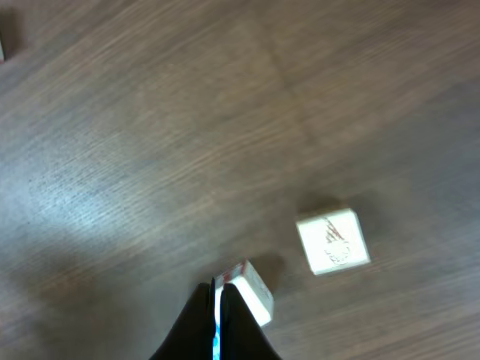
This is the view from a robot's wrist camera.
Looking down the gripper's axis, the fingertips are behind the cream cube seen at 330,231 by 7.5 centimeters.
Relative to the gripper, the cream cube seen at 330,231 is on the right.
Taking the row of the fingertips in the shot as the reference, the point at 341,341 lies below it.
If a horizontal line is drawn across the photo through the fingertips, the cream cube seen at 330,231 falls above it.
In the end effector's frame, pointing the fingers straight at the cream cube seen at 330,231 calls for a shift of 6.1 centimeters to the right and 2.7 centimeters down.
